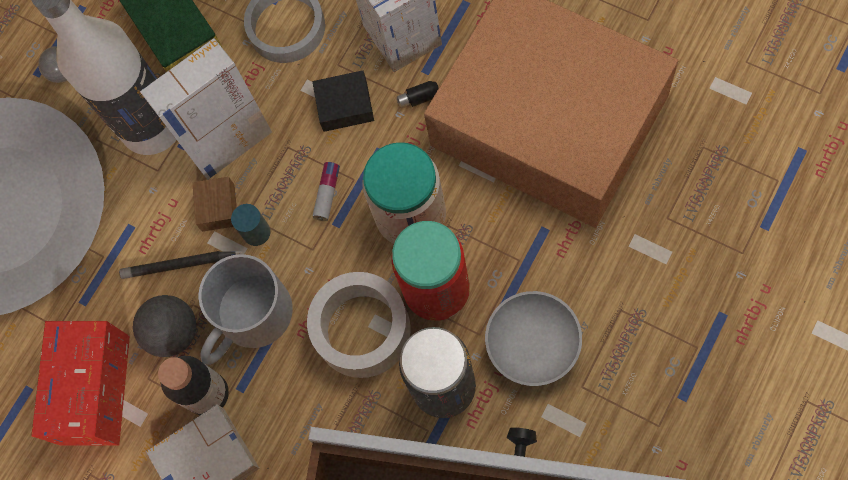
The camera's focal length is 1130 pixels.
1. What depth does the camera see the block at x=214, y=203 at?
Options: 2.4 metres | 1.3 metres
1.3 metres
2. Is the ball at x=164, y=326 out past 2.6 metres from the camera?
Options: No | Yes
No
3. Checking: how far is the plug at x=418, y=94 from my camera right now?
Options: 0.5 metres | 1.3 metres | 0.8 metres | 2.1 metres
1.3 metres
4. how far the spot at pixel x=144, y=305 from the mug at x=242, y=305
Options: 0.4 metres | 0.1 metres | 0.2 metres
0.1 metres
5. how far away is the spot at pixel x=510, y=242 from the camera in this shot
Options: 1.2 metres | 6.3 metres | 3.7 metres | 2.1 metres
1.2 metres
6. distance camera the mug at x=242, y=305
Options: 2.5 metres | 1.2 metres
1.2 metres
7. What's the z-distance of the spot at pixel x=518, y=180 from the camera?
Options: 0.3 metres | 0.6 metres | 1.2 metres
1.2 metres
8. I need to know: is the spot at pixel x=24, y=49 nearer the camera than the spot at pixel x=213, y=81 is?
Options: Yes | No
No
